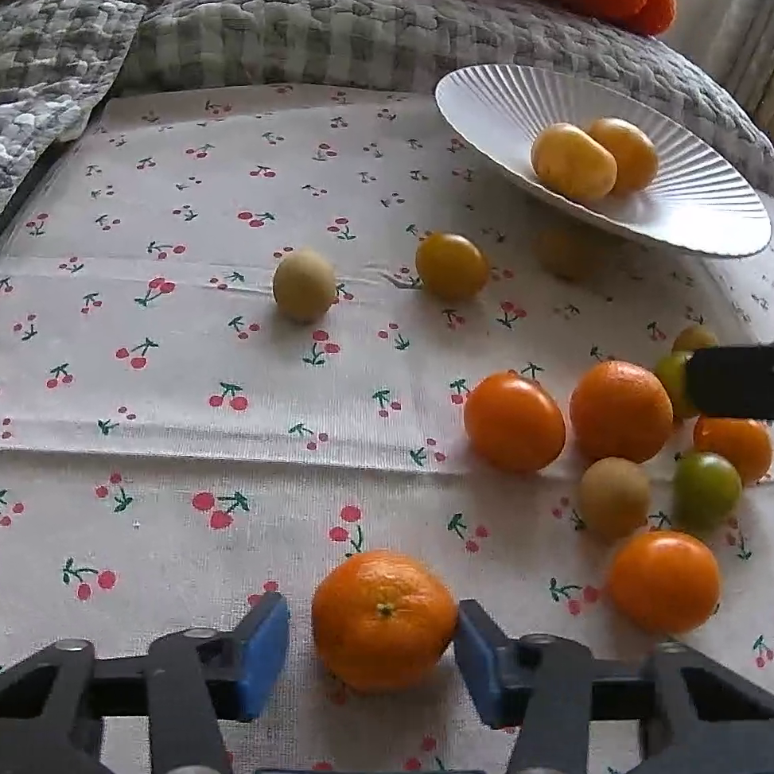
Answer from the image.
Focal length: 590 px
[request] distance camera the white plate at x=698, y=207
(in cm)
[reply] I'd say 29.5 centimetres.
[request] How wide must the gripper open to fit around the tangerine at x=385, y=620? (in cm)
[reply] About 3.4 centimetres across.
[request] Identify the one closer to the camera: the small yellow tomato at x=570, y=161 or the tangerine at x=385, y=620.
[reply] The tangerine.
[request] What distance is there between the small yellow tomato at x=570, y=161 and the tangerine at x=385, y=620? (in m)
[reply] About 0.259 metres.
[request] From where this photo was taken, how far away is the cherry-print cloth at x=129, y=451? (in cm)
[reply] I'd say 18.4 centimetres.
